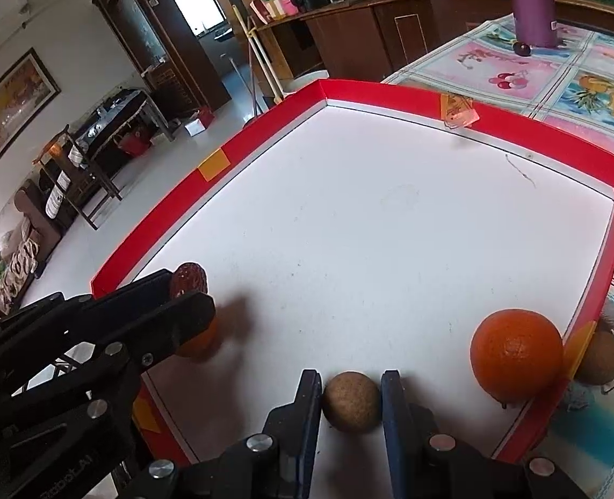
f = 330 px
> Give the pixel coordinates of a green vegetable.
There isn't a green vegetable in this view.
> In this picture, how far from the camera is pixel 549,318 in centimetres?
roughly 10.7 centimetres
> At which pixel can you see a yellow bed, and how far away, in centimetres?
I can't tell, because I don't see any yellow bed.
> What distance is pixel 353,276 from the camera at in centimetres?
roughly 15.7 centimetres
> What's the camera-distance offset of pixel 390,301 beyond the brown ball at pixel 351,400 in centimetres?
roughly 3.8 centimetres
